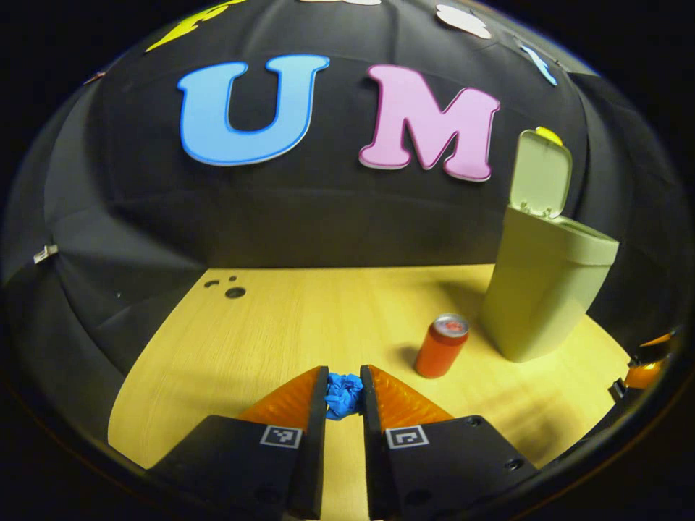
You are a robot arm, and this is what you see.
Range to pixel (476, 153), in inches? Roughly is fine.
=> Approx. 18 inches.
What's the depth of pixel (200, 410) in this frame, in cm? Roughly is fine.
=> Approx. 22 centimetres.
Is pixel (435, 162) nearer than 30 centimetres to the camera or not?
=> No.
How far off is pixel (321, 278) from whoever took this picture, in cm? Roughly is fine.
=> Approx. 61 centimetres.
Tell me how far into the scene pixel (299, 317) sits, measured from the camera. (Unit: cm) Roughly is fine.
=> Approx. 46 centimetres.
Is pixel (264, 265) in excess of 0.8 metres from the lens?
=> No.
